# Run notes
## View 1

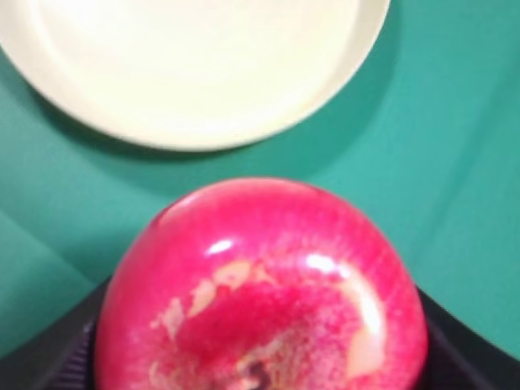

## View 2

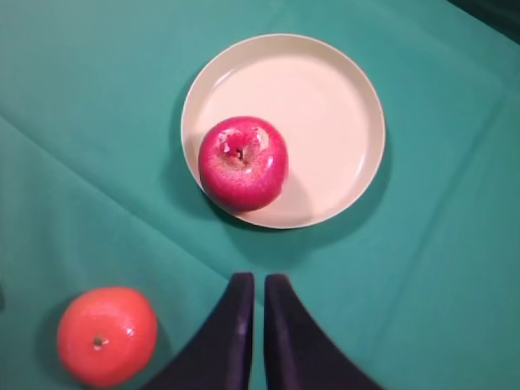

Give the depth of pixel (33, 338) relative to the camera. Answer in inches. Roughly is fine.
14 inches
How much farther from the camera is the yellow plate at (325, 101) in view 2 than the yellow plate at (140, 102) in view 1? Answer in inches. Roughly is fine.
7 inches
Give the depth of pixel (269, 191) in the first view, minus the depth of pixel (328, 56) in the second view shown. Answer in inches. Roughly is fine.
-12 inches
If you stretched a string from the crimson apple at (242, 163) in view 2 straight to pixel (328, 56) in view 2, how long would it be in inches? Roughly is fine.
6 inches
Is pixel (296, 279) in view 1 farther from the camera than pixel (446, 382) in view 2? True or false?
false
